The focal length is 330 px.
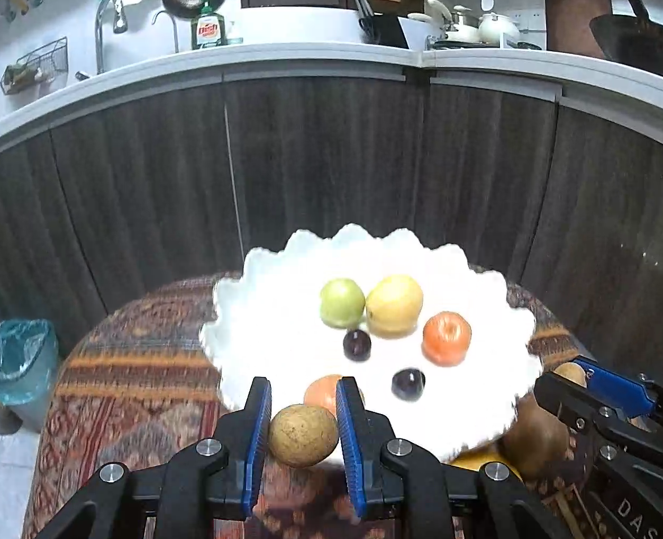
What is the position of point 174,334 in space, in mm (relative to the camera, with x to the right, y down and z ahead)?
(-169, 68, 318)

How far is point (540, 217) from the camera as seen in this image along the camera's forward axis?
438 millimetres

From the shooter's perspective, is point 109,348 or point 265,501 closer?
point 265,501

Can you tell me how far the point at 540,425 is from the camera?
177 millimetres

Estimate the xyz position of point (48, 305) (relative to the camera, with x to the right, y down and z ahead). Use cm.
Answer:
(-77.6, 7.6, 64.6)

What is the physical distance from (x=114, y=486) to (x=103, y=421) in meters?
0.237

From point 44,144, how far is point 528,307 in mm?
945

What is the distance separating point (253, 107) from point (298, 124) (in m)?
0.103

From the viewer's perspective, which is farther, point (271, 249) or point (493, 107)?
point (271, 249)

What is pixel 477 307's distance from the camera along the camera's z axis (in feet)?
1.022

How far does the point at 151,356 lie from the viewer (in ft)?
0.941

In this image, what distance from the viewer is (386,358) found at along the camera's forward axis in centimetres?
29.6

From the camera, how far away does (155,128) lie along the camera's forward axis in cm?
55.7

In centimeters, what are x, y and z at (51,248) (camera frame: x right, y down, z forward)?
(-68.2, -7.5, 58.3)

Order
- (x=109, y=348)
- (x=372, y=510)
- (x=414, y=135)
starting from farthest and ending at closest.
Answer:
(x=414, y=135) > (x=109, y=348) > (x=372, y=510)

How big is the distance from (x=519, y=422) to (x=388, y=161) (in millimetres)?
668

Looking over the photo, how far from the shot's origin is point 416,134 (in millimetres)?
729

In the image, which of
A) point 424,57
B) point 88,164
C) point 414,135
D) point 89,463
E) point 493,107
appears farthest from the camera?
point 414,135

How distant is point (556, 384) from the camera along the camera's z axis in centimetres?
12.1

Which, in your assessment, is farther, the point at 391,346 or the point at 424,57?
the point at 424,57

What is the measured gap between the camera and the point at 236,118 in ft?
1.980

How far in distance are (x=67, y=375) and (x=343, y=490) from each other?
299mm

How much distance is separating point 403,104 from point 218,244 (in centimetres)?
54.8
